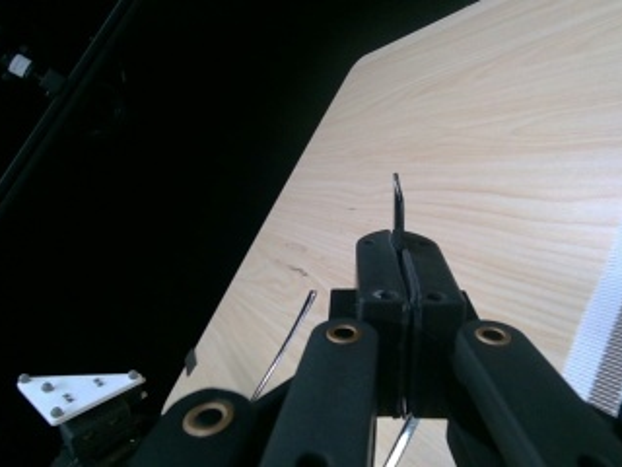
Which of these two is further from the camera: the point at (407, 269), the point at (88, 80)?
point at (88, 80)
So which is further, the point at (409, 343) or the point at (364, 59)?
point at (364, 59)
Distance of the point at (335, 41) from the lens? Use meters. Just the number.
1.295
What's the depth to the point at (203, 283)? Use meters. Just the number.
1.218
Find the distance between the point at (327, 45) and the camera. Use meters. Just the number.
1.285
